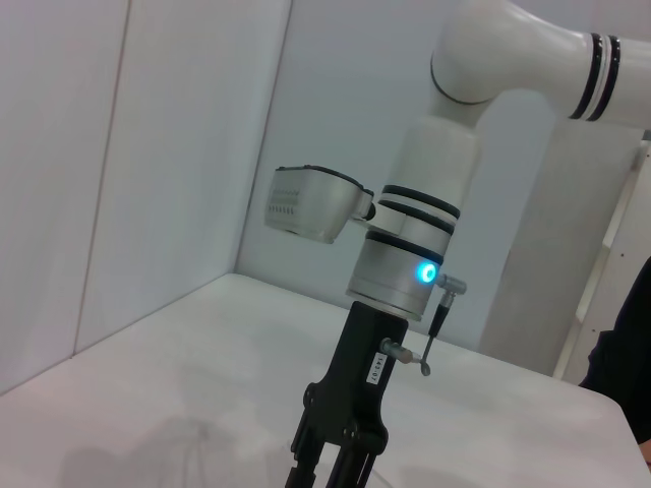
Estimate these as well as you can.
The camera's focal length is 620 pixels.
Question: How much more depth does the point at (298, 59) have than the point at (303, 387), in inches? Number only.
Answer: 8.5

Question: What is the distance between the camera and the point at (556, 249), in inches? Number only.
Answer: 75.4

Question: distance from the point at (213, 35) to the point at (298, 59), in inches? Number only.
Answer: 9.1

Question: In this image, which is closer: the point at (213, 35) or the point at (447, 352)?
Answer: point at (213, 35)

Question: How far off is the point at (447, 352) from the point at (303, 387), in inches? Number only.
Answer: 10.9

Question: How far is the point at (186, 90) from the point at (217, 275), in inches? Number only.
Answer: 13.5

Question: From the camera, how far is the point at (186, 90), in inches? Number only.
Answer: 25.7

